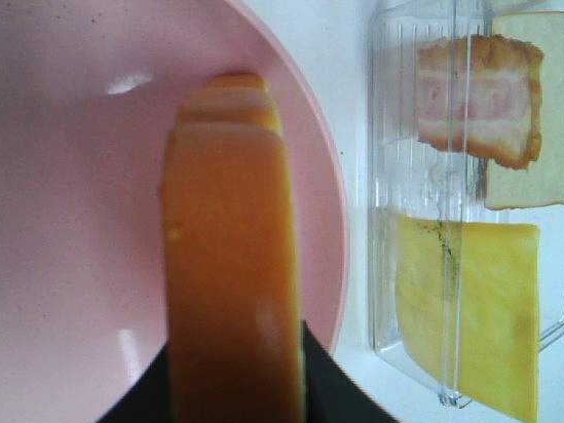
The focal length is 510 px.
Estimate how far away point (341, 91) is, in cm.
22.8
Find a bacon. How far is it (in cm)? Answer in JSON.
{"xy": [489, 117], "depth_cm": 18.9}
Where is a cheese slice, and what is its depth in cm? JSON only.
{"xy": [491, 271], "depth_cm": 20.7}
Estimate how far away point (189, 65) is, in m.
0.17
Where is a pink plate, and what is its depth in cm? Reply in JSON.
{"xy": [44, 102], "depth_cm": 15.0}
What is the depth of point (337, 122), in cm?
23.0
